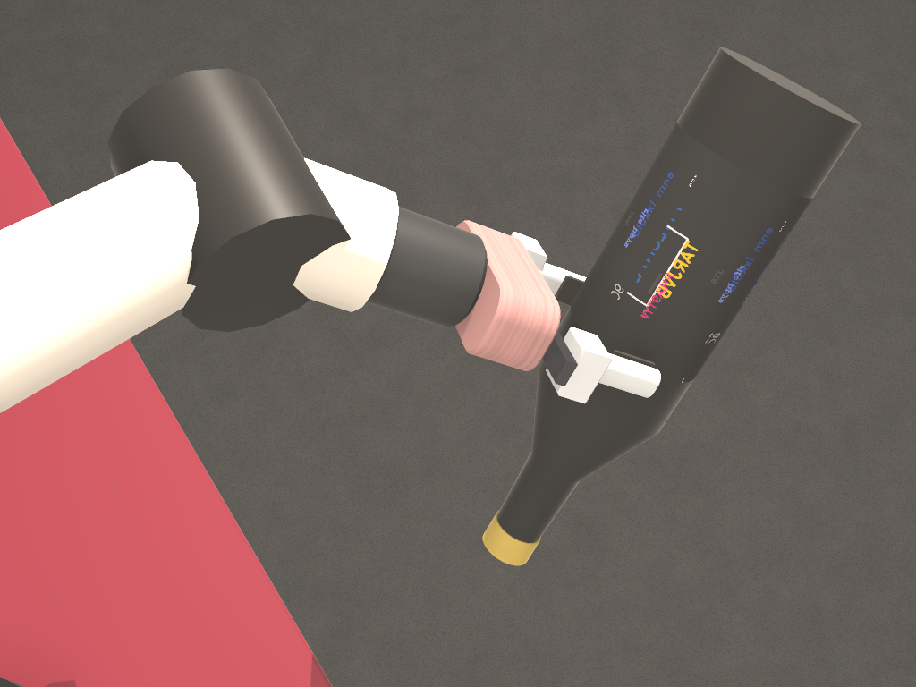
> Pixel (740, 173) and pixel (525, 645): which one is nearer to the camera?
pixel (740, 173)
> What's the z-distance of the bottle at pixel (677, 273) from the camera?
about 51.5 centimeters
> Figure out whether pixel (90, 203) or pixel (502, 538) is nearer the camera.
pixel (90, 203)
> Quick one: pixel (560, 494) or pixel (228, 442), which is farther out from the camera?
pixel (228, 442)
> Say how far pixel (560, 494) is from the bottle at pixel (677, 273).
about 15.1 centimeters
> What's the camera's distance to pixel (563, 558)?
about 164.8 centimeters
